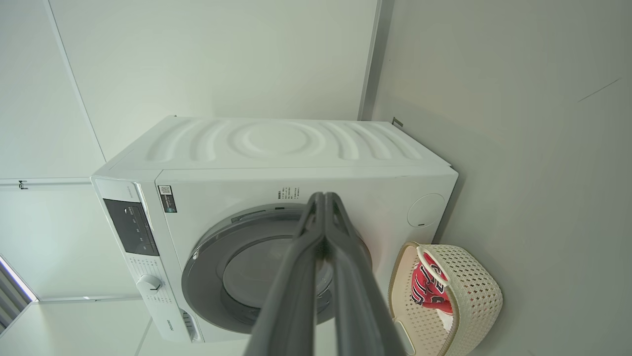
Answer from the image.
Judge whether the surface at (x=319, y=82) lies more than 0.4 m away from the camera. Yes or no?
yes
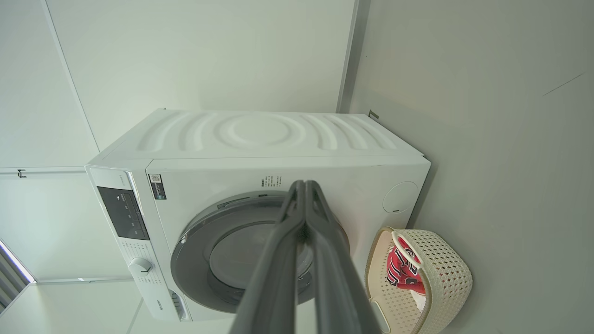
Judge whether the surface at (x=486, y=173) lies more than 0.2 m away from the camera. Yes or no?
yes
